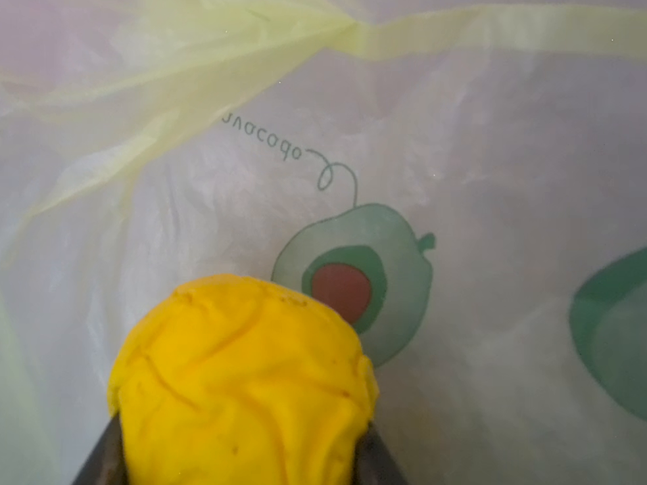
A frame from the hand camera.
**Could you estimate how far the yellow fruit at (233, 344) is from the camera? I need it in millimeters. Roughly is fine.**
87 mm

**Which is further into the scene, the spot at (340, 405) or the spot at (588, 409)?**
the spot at (588, 409)

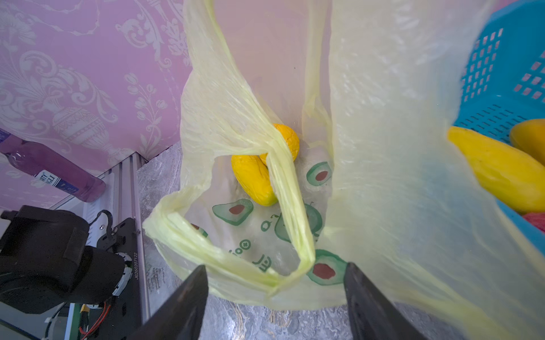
**Could you estimate how far the long yellow fruit at (253, 182) is from the camera? I need it in millimeters. Roughly is fine.**
282 mm

**Which is further into the scene, the spot at (75, 114) or the spot at (442, 321)?**
the spot at (75, 114)

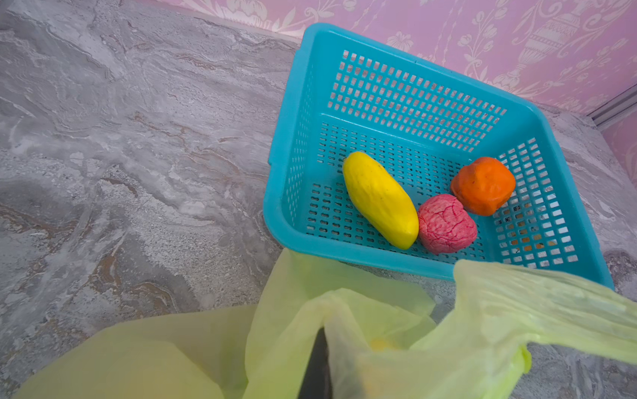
**Could you estimate how far the long yellow fruit at (381, 200) is from the camera? I need it in millimeters. Roughly is fine.**
285 mm

**Which is further into the scene, the teal basket at (283, 224) or the spot at (229, 369)?**
the spot at (229, 369)

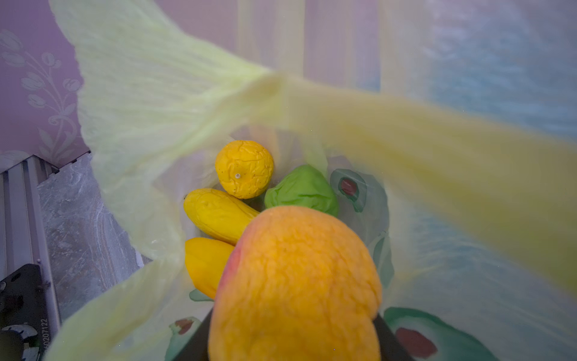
**Could you estimate how far the spot at (66, 176) is from the camera? I need it in millimeters. Roughly is fine.**
333 mm

**Which is further into the scene, the spot at (262, 330) or the round yellow fruit at (244, 168)?**
the round yellow fruit at (244, 168)

